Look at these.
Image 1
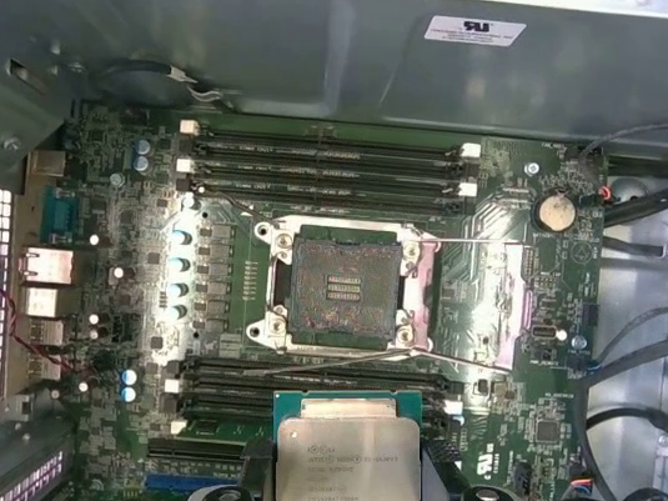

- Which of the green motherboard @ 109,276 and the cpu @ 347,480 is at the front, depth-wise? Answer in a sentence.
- Looking at the green motherboard @ 109,276 and the cpu @ 347,480, what sits nearer the lens is the cpu.
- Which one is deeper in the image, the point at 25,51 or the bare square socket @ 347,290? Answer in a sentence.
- Looking at the bare square socket @ 347,290 and the point at 25,51, the one further back is the bare square socket @ 347,290.
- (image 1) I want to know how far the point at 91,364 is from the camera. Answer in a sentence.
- The point at 91,364 has a depth from the camera of 263 mm.
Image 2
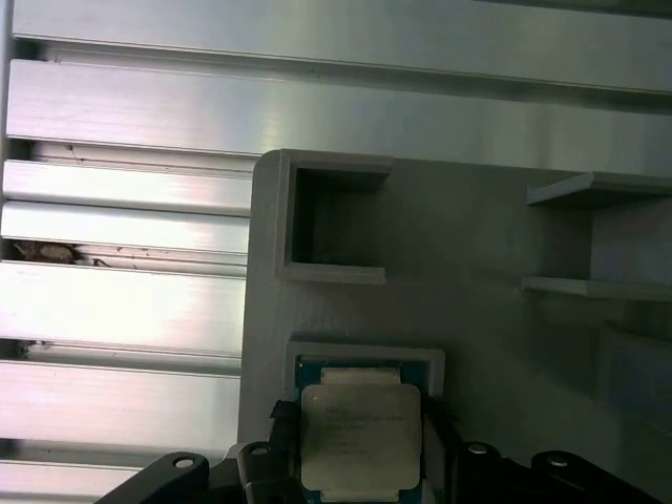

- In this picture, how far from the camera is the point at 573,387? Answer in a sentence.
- Relative to the camera, the point at 573,387 sits at a depth of 164 mm.
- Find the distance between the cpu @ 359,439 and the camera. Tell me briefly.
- The camera is separated from the cpu @ 359,439 by 141 mm.
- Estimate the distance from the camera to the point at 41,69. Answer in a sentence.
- Measured from the camera, the point at 41,69 is 162 mm away.
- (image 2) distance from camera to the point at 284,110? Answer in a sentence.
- The point at 284,110 appears at a camera distance of 165 mm.
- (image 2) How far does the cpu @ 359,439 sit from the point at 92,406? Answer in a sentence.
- From the point at 92,406 to the cpu @ 359,439 it is 108 mm.
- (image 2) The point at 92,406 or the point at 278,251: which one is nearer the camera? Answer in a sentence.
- Between the point at 92,406 and the point at 278,251, the one closer to the camera is the point at 278,251.
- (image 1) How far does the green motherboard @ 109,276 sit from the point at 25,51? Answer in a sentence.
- The straight-line distance between the point at 25,51 and the green motherboard @ 109,276 is 122 mm.
